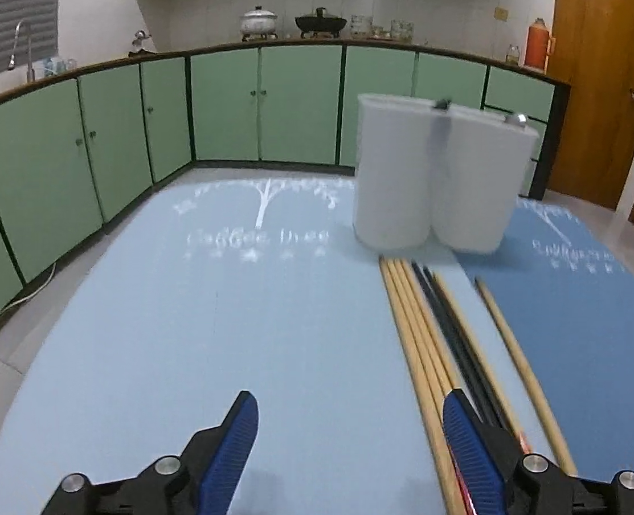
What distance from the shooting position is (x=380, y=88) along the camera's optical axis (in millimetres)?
1641

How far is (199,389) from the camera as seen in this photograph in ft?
0.566

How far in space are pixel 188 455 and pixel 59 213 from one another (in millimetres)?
1486

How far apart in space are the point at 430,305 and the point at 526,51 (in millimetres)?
2010

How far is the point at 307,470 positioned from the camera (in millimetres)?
135

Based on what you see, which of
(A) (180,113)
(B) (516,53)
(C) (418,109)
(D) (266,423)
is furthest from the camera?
(A) (180,113)

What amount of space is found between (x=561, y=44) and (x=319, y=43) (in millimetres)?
1588

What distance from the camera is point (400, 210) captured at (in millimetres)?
276

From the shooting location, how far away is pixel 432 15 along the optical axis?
1.747 m

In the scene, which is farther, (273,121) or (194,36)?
(194,36)

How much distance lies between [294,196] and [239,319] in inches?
7.56

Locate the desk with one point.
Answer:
(180, 344)

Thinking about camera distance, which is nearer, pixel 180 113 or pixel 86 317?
pixel 86 317

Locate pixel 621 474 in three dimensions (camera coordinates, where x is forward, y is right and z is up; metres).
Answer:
(0.048, 0.075, -0.051)

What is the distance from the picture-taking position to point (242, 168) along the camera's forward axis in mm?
2078

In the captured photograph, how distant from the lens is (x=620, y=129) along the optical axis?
5.530 ft

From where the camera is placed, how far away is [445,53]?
4.761 ft

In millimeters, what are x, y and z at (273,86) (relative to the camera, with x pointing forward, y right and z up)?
(1772, -258, 953)
